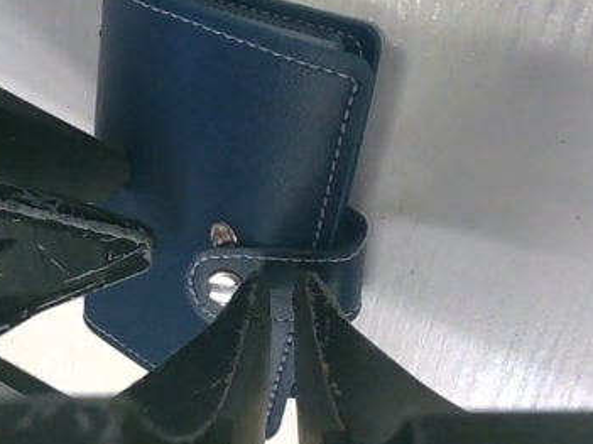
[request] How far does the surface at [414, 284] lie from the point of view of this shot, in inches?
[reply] About 6.4 inches
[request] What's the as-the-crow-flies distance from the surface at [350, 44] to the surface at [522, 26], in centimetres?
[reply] About 3.7 centimetres
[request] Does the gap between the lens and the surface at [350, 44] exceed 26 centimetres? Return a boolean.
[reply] False
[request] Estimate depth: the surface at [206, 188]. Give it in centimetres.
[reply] About 16.7 centimetres
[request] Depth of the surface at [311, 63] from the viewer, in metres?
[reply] About 0.143 metres
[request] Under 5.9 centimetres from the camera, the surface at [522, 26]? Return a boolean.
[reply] False
